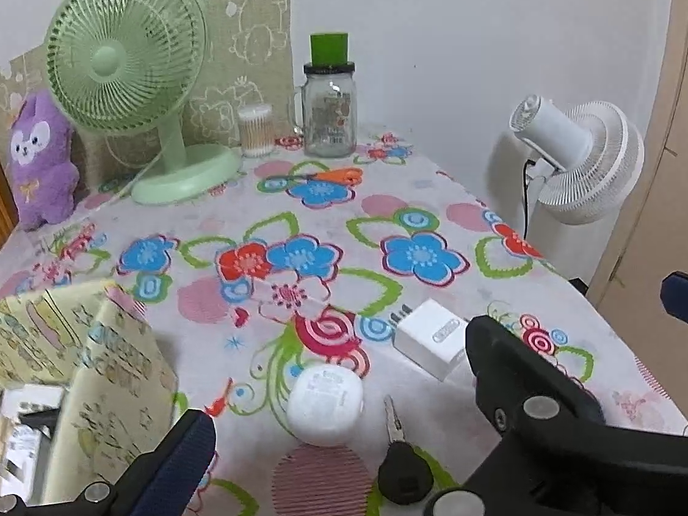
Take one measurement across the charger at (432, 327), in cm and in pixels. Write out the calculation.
Real span ≈ 4.3 cm
Opposite edges: (411, 359), (446, 308)
Span in the image = √((446 − 411)² + (359 − 308)²) = 62 px
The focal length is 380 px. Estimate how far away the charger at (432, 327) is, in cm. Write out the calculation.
Distance = focal length × real span / span in the image = 380 × 4.3 / 62 = 26.4 cm
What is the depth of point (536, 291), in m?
0.316
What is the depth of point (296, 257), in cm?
34.4
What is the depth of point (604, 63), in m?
0.669
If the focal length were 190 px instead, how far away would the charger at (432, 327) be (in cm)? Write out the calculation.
Distance = focal length × real span / span in the image = 190 × 4.3 / 62 = 13.2 cm
